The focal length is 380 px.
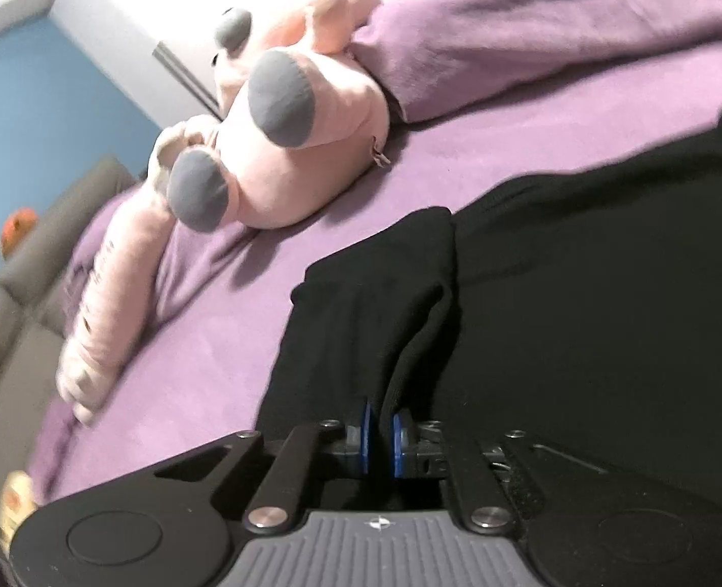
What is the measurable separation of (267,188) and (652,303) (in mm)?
416

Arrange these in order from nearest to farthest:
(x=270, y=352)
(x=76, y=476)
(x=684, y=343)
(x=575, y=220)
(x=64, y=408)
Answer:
(x=684, y=343)
(x=575, y=220)
(x=270, y=352)
(x=76, y=476)
(x=64, y=408)

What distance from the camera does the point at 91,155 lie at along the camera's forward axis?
164.5cm

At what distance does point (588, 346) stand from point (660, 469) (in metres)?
0.058

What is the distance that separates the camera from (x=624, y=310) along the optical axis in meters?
0.126

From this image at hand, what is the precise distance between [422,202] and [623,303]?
206mm

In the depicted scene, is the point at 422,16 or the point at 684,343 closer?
the point at 684,343

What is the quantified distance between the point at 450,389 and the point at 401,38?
387mm

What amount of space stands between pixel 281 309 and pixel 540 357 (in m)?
0.262

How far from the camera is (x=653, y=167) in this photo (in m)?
0.139

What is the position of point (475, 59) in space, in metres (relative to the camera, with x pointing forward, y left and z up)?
(0.319, -0.112, 0.241)

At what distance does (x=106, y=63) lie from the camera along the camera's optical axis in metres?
1.696

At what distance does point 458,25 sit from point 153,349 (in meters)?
0.667

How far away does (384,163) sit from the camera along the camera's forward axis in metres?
0.401

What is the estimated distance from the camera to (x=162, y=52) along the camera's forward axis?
1686 millimetres

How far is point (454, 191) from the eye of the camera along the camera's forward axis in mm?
288

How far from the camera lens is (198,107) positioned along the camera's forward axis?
6.430 feet

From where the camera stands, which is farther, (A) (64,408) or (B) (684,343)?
(A) (64,408)

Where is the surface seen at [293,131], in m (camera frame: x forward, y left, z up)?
(0.337, 0.066, 0.156)

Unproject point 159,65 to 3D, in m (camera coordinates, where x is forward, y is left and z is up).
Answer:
(1.746, 1.230, 1.398)

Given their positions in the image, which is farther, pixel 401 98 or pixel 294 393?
pixel 401 98

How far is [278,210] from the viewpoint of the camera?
457 mm

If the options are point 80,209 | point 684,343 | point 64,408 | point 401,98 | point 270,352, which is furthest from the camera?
point 80,209
